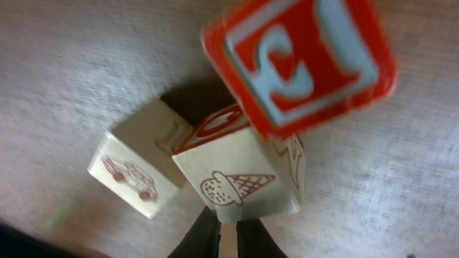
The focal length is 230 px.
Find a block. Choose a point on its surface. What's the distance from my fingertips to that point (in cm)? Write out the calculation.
Where the fingertips would meet: at (226, 213), depth ~ 9.5 cm
Block: at (133, 165), depth ~ 7.8 cm
Forward = object depth - fingertip depth = 7.8 - 9.5 = -1.7 cm
Right of the fingertips ~ -3.2 cm
Down from the fingertips ~ -2.2 cm
Total distance = sqrt(forward**2 + right**2 + down**2) = sqrt((-1.7)**2 + (-3.2)**2 + (-2.2)**2) = 4.2 cm
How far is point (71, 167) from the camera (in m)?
0.147
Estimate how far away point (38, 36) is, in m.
0.102
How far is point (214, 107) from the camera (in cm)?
9.3
